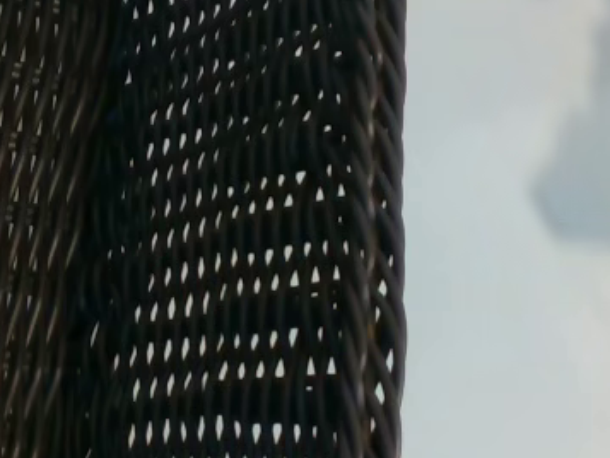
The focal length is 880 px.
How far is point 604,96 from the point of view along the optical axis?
419 mm

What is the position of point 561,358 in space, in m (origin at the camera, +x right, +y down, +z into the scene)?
(0.105, 0.053, 0.373)

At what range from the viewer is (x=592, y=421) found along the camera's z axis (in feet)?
1.230

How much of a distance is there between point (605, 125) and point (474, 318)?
0.410 ft

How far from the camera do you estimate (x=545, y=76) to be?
402 millimetres

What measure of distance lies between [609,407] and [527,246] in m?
0.076

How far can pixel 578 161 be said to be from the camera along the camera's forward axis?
1.320ft

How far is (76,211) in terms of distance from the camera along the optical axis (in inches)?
10.61

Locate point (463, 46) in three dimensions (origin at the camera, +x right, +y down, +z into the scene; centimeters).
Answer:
(6.7, -7.7, 38.0)

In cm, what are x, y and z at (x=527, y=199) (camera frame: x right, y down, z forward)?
(9.3, -1.3, 38.2)

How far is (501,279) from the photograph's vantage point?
1.202ft

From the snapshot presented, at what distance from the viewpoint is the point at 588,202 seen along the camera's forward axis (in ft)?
1.315

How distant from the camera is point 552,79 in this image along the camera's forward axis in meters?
0.404

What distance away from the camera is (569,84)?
409 mm
